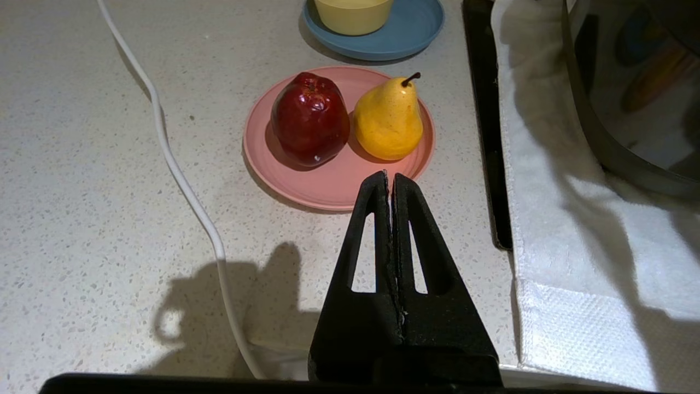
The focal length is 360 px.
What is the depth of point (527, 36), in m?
0.499
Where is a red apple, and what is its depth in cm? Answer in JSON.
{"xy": [309, 119], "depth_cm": 31.2}
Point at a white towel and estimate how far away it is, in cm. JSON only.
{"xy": [606, 247], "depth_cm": 33.2}
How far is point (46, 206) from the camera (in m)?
0.342
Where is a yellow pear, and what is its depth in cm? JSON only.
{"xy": [387, 111], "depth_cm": 32.9}
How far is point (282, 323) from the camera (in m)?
0.294
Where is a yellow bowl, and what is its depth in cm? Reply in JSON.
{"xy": [353, 17], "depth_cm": 46.4}
